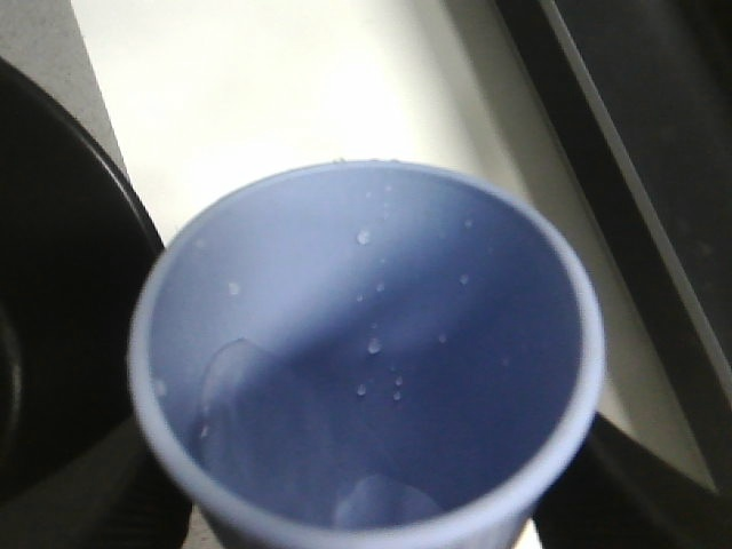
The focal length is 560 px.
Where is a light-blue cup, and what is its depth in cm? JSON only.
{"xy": [367, 353], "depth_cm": 15.1}
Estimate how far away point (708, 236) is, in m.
0.280
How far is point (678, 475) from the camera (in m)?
0.082
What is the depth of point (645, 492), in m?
0.079
